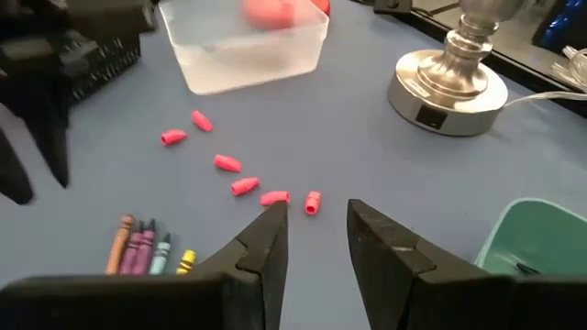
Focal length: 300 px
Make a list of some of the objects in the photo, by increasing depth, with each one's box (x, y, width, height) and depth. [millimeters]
- green plastic container: [475, 198, 112, 77], 211 mm
- purple crayon: [119, 221, 25, 54], 219 mm
- teal crayon: [150, 233, 21, 42], 219 mm
- purple crayon: [131, 219, 25, 56], 221 mm
- orange crayon: [105, 214, 30, 61], 229 mm
- red object: [305, 191, 16, 24], 255 mm
- red object: [231, 177, 29, 19], 264 mm
- red object: [215, 154, 27, 18], 281 mm
- red object: [161, 129, 26, 17], 299 mm
- clear plastic container: [160, 0, 169, 94], 318 mm
- silver metal lamp: [388, 0, 138, 136], 319 mm
- red object: [192, 110, 22, 22], 320 mm

